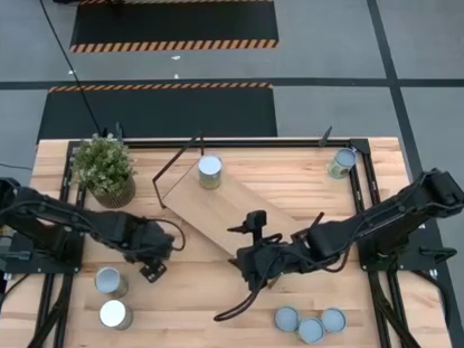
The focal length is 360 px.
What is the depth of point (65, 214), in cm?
69.2
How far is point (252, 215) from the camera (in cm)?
77.4
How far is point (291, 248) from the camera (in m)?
0.68
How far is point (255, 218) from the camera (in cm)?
77.4
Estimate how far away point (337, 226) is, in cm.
68.9
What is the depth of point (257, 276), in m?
0.75
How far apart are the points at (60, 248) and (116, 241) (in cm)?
27.2
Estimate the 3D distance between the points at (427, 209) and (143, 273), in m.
0.63
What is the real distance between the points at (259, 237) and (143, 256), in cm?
30.2
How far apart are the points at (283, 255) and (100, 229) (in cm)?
36.5
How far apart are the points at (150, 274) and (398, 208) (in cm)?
56.8
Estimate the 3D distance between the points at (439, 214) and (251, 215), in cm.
36.0
